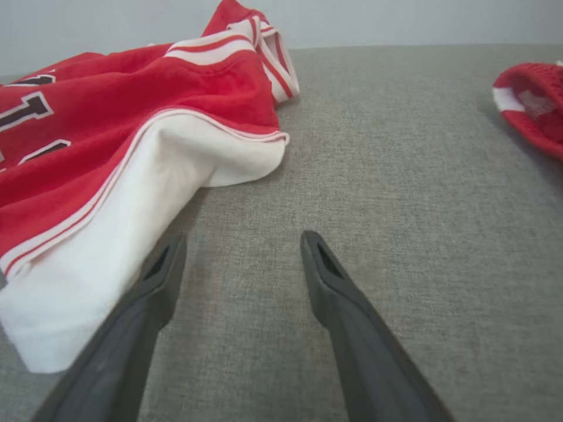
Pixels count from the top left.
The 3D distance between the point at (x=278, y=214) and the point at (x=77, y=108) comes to 12.1 centimetres.
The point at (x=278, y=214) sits 13.4 centimetres from the camera.
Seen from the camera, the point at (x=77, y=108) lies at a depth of 14.1 centimetres.
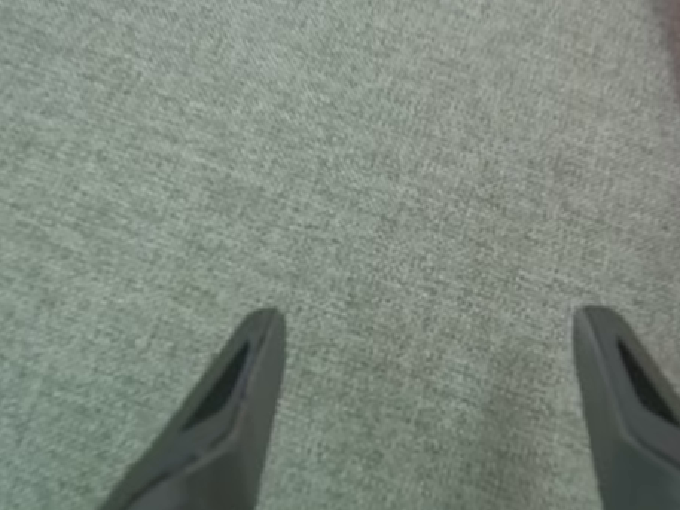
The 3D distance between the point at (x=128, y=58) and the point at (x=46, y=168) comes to 2.6 centimetres.
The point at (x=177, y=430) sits 8.5 centimetres from the camera.
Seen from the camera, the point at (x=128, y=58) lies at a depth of 13.7 centimetres.
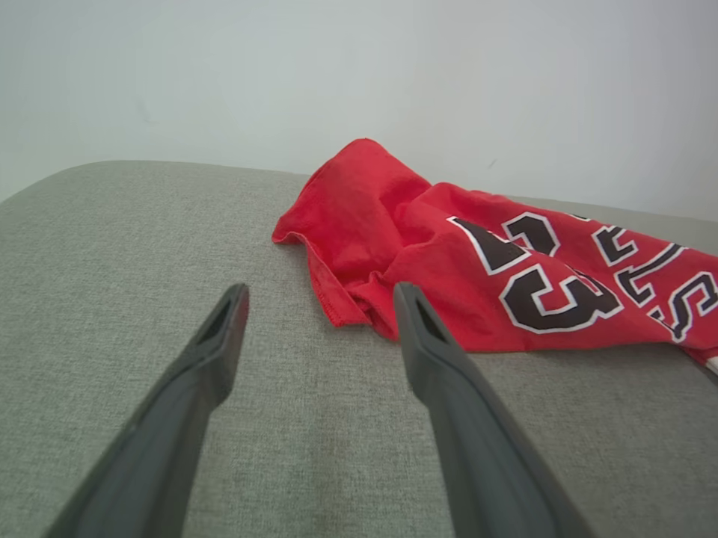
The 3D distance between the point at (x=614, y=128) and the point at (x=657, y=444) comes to 58.7 centimetres.
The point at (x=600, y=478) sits 18.4 centimetres from the camera.
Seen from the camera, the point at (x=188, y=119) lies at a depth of 53.6 centimetres.
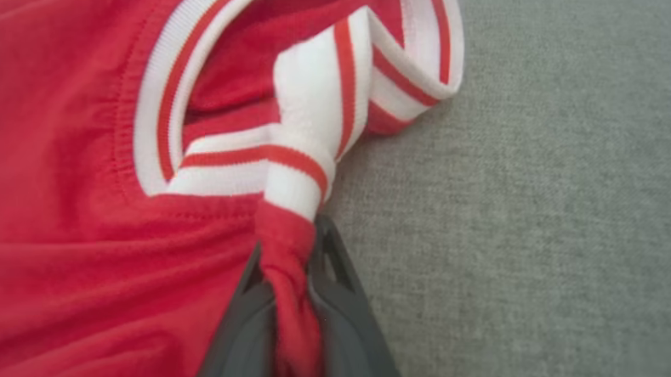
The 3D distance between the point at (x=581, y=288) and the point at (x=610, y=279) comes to 0.7 centimetres.
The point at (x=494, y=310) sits 9.1 centimetres from the camera.
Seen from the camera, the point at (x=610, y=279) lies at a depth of 9.5 centimetres.
